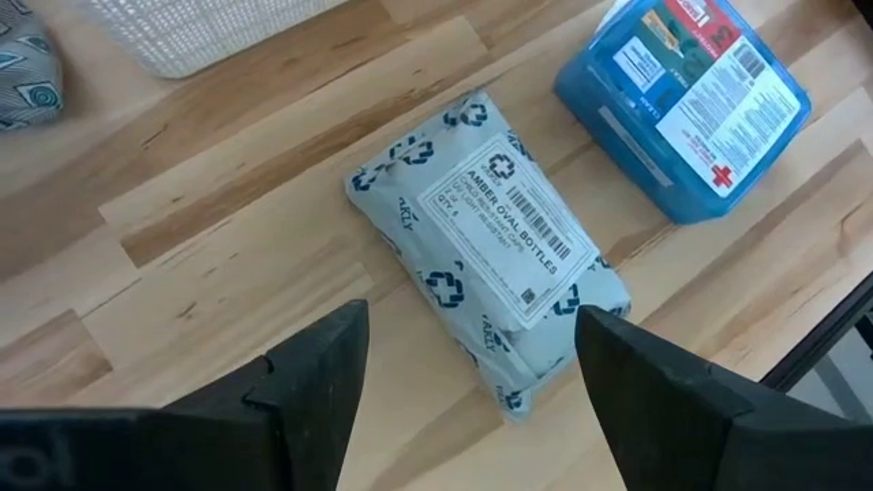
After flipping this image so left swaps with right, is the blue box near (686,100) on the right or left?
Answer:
left
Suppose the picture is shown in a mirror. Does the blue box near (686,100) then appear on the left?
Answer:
yes
